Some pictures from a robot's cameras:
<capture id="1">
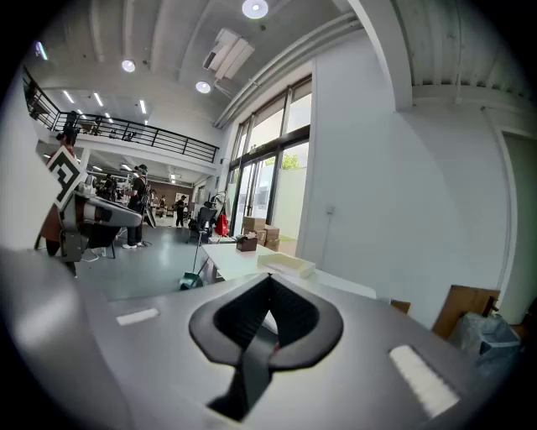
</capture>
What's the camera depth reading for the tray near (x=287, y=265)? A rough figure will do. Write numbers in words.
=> Eighty-three centimetres
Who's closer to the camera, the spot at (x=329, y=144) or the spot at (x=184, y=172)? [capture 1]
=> The spot at (x=329, y=144)
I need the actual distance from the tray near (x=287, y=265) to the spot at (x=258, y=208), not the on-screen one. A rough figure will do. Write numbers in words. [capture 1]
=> Two hundred fourteen centimetres
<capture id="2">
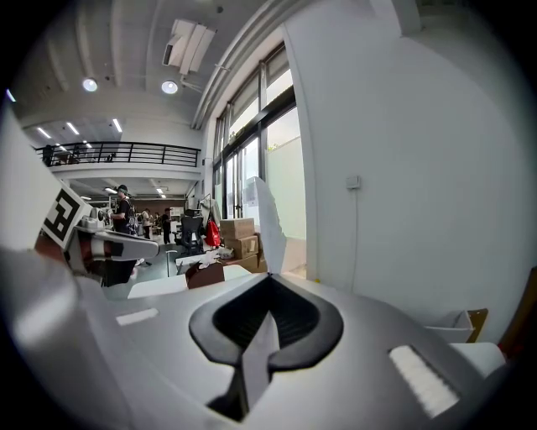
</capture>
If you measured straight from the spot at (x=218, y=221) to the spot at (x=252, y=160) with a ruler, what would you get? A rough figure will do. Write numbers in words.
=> One hundred seventy-four centimetres
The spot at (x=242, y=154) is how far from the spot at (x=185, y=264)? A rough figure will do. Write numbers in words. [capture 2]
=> Two hundred twenty-six centimetres
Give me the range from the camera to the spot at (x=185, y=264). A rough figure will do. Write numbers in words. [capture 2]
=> Eighty-eight centimetres
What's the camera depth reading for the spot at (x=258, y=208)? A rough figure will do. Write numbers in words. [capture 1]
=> Two hundred eighty-nine centimetres
